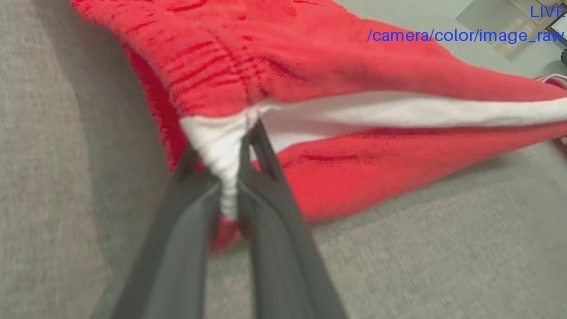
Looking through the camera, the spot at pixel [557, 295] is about 9.3 inches away.
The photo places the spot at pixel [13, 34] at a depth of 5.0 inches.
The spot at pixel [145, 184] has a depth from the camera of 4.9 inches.
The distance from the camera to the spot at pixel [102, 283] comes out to 4.1 inches.
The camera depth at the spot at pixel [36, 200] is 4.1 inches.
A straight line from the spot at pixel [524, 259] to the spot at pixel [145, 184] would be 8.1 inches long.
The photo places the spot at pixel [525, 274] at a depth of 8.9 inches.
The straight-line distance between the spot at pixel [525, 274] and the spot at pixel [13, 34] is 10.3 inches.
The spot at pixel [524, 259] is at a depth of 9.3 inches.
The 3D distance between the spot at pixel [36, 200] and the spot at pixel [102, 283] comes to 1.2 inches.
